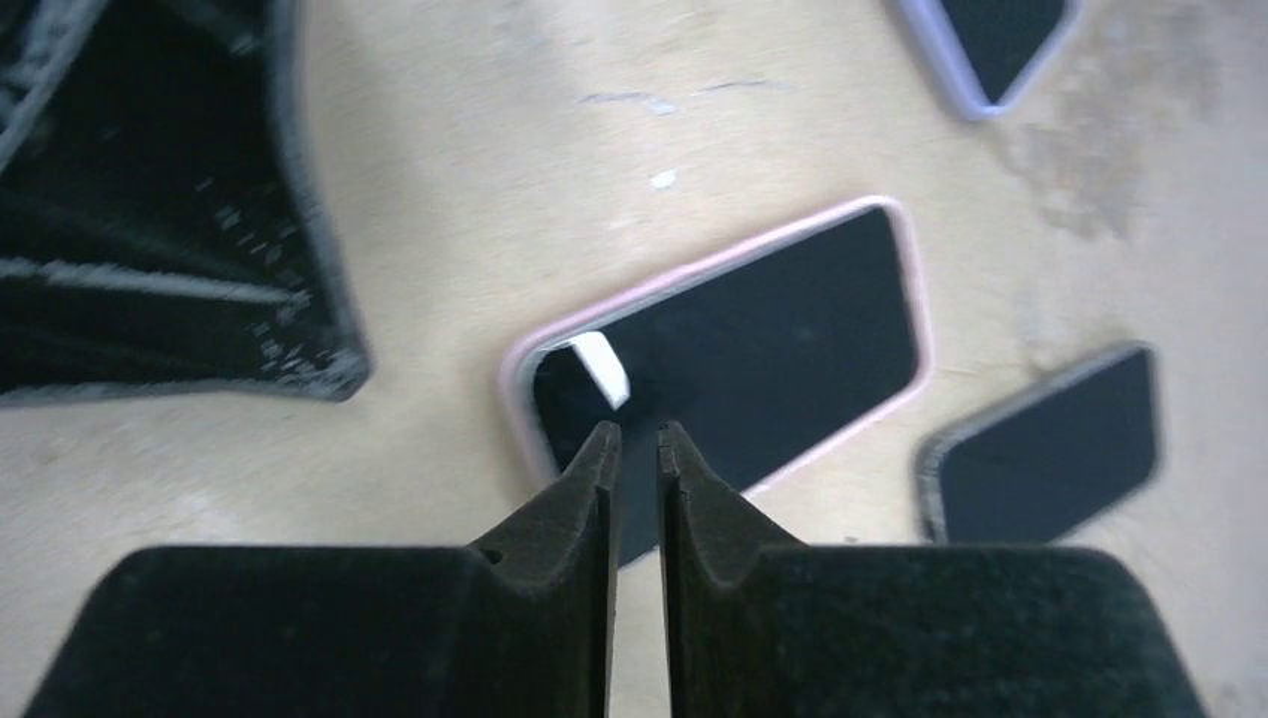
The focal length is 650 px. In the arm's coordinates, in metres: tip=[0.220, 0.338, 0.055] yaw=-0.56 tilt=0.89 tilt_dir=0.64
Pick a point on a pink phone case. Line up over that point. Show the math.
Pink phone case: at (521, 359)
Going straight down, the gripper lands at: (572, 407)
Gap right in the image: about -0.016 m
Gap up in the image: about 0.015 m
Image right, in the arm's axes = (cos(yaw), sin(yaw)) = (cos(-0.56), sin(-0.56)) = (0.847, -0.531)
Image up, in the arm's axes = (-sin(yaw), cos(yaw)) = (0.531, 0.847)
Move = gap right * image right + gap up * image up = -0.016 * (0.847, -0.531) + 0.015 * (0.531, 0.847) = (-0.006, 0.021) m
New position = tip + move = (0.220, 0.338) + (-0.006, 0.021) = (0.214, 0.359) m
Length of the move = sqrt((-0.006)^2 + 0.021^2) = 0.022 m
Lined up already (within 0.02 m)? 0.022 >= 0.02, so no
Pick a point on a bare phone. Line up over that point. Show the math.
Bare phone: at (1041, 459)
Going straight down, the gripper lands at: (572, 407)
Gap right in the image: about 0.208 m
Gap up in the image: about -0.035 m
Image right, in the arm's axes = (cos(yaw), sin(yaw)) = (cos(-0.56), sin(-0.56)) = (0.847, -0.531)
Image up, in the arm's axes = (-sin(yaw), cos(yaw)) = (0.531, 0.847)
Move = gap right * image right + gap up * image up = 0.208 * (0.847, -0.531) + (-0.035) * (0.531, 0.847) = (0.158, -0.140) m
New position = tip + move = (0.220, 0.338) + (0.158, -0.140) = (0.378, 0.198) m
Length of the move = sqrt(0.158^2 + (-0.140)^2) = 0.211 m
Lined up already (within 0.02 m)? 0.211 >= 0.02, so no
